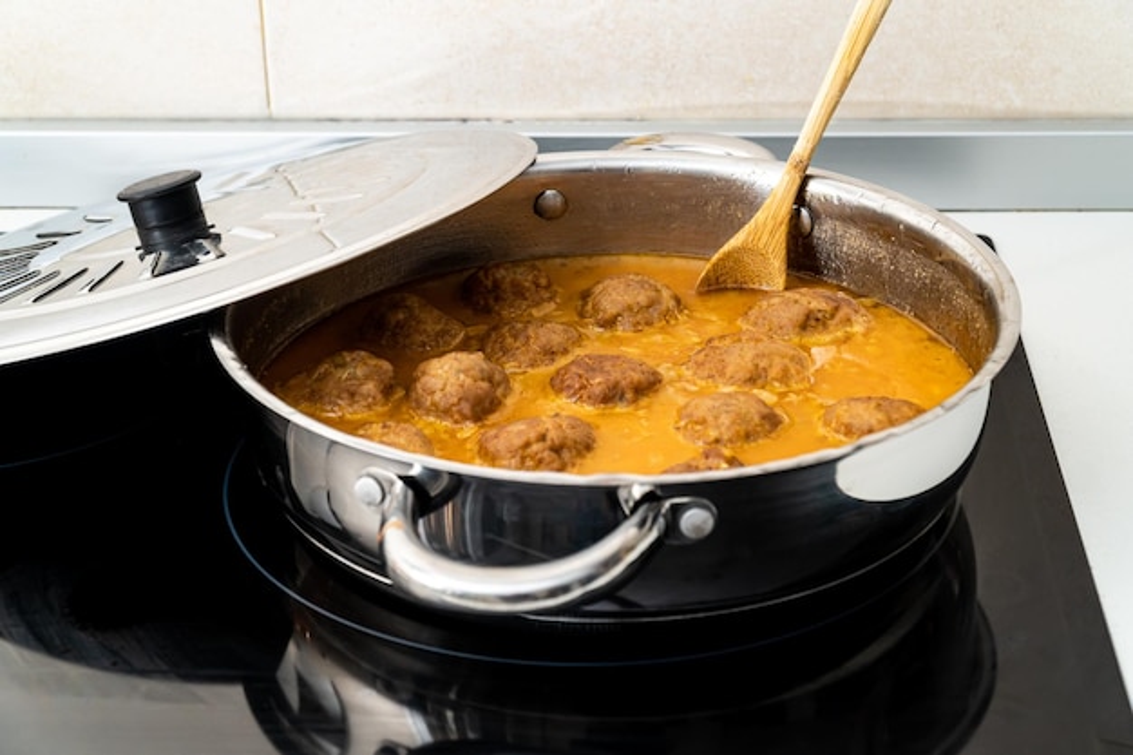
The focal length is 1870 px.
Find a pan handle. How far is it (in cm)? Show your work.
Pixel: (536, 576)
Opposite edges: (388, 573), (710, 529)
Size in pixels = √((710 − 388)² + (573 − 529)²) = 325 px
Physical size ≈ 10.0 cm
Distance from the camera = focal length × physical size / size in pixels = 1870 × 10.0 / 325 = 57.5 cm
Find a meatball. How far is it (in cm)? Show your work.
Pixel: (806, 315)
Opposite edges: (742, 315), (869, 317)
Size in pixels = √((869 − 742)² + (317 − 315)²) = 127 px
Physical size ≈ 5.5 cm
Distance from the camera = focal length × physical size / size in pixels = 1870 × 5.5 / 127 = 81.0 cm
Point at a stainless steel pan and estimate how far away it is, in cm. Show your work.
Pixel: (636, 513)
Opposite edges: (266, 469), (1016, 339)
Size in pixels = √((1016 − 266)² + (469 − 339)²) = 761 px
Physical size ≈ 25.6 cm
Distance from the camera = focal length × physical size / size in pixels = 1870 × 25.6 / 761 = 62.9 cm
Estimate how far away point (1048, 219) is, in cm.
96.5
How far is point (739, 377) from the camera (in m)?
0.770
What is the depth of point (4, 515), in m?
0.742
